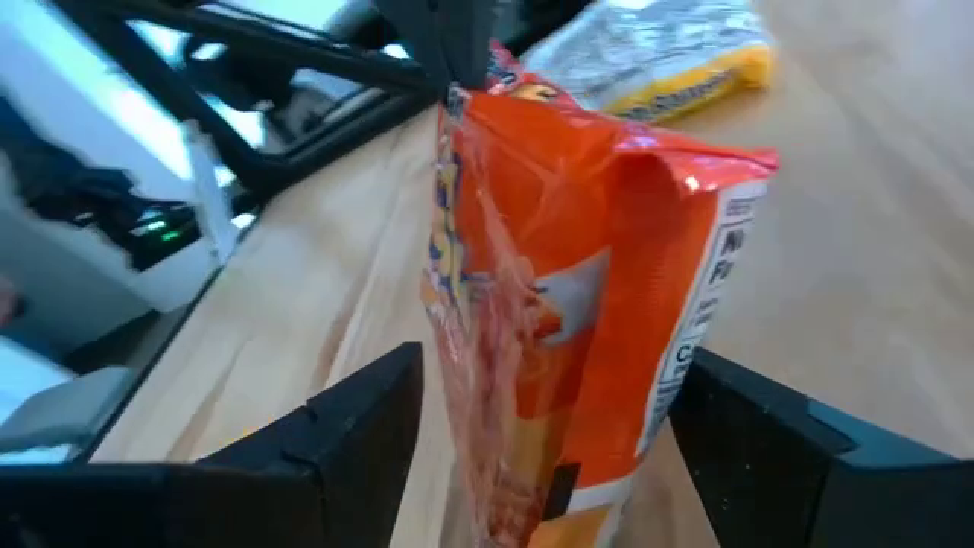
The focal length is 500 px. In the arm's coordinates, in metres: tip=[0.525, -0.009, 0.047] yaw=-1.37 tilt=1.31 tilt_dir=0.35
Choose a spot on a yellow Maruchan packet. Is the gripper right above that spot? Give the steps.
Yellow Maruchan packet: at (647, 58)
Going straight down, the gripper lands at: (544, 358)
Gap right in the image ≈ 0.061 m
Gap up in the image ≈ 0.166 m
Image right, in the arm's axes = (cos(yaw), sin(yaw)) = (cos(-1.37), sin(-1.37)) = (0.199, -0.980)
Image up, in the arm's axes = (-sin(yaw), cos(yaw)) = (0.980, 0.199)
Move = gap right × image right + gap up × image up = 0.061 × (0.199, -0.980) + 0.166 × (0.980, 0.199) = (0.175, -0.027) m
New position = tip + move = (0.525, -0.009) + (0.175, -0.027) = (0.700, -0.036) m
Length of the move = √(0.175² + (-0.027)²) = 0.177 m
Lined up (within 0.02 m)? 0.177 ≥ 0.02, so no
